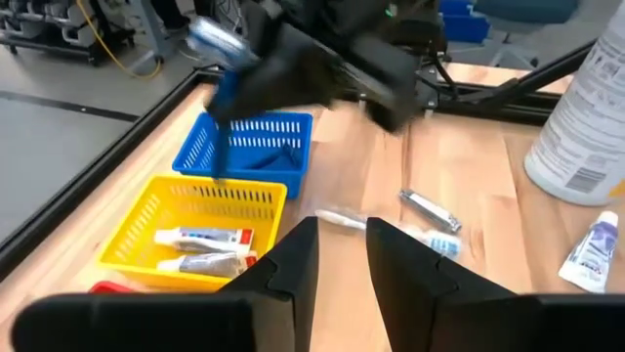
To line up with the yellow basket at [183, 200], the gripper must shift left.
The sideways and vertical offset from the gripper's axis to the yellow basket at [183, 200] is 6 in to the left and 4 in down.
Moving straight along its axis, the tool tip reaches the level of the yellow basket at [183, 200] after 9 in.
